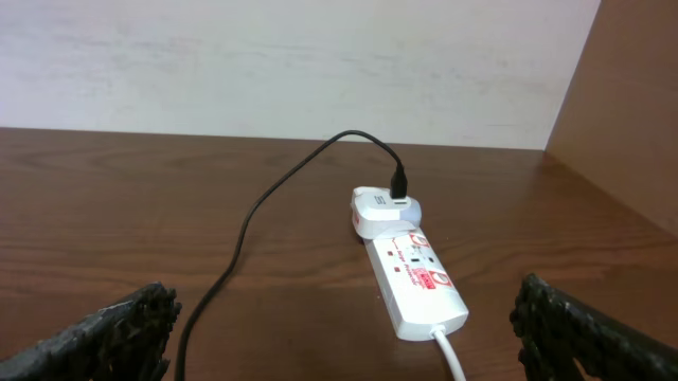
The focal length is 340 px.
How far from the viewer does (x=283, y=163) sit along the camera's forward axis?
21.18 inches

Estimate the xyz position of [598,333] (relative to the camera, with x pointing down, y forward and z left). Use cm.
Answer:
(2.9, 6.8, -5.2)

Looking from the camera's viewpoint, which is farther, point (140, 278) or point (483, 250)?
point (483, 250)

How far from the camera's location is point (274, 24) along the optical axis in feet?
1.718

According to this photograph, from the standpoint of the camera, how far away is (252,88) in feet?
1.865

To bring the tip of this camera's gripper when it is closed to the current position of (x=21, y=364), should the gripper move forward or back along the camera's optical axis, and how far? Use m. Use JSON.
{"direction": "back", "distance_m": 0.039}

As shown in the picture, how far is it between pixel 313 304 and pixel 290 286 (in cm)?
3.0

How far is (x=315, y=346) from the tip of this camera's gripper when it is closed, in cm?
19.7

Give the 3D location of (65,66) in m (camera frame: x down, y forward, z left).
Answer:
(-0.184, 0.511, 0.406)

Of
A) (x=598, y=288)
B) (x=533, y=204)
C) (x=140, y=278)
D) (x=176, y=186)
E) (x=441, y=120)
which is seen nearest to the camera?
(x=140, y=278)

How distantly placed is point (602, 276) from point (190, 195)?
0.493 metres

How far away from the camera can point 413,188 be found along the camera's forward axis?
1.658 feet

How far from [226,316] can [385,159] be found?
38.0cm

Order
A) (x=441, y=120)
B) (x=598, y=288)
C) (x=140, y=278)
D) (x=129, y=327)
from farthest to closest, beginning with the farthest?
1. (x=441, y=120)
2. (x=598, y=288)
3. (x=140, y=278)
4. (x=129, y=327)

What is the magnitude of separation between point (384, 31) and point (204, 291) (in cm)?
46.7

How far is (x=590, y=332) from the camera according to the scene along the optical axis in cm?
6.9

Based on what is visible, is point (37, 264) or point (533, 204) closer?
point (37, 264)

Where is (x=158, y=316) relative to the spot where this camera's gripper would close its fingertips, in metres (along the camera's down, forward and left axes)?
(-0.003, -0.009, 0.044)

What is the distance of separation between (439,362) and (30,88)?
26.30 inches

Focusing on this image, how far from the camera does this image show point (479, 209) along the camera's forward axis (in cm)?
47.8

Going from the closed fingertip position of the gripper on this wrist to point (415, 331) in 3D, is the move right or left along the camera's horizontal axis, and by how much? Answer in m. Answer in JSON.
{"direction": "right", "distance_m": 0.065}

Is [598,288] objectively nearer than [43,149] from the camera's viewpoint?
Yes

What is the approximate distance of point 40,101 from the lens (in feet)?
1.740

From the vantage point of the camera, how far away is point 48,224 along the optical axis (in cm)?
36.3

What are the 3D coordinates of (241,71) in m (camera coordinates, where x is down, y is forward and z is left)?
(-0.189, 0.552, 0.152)

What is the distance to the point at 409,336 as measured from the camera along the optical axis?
28.0 cm

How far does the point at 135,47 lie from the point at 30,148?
0.700ft
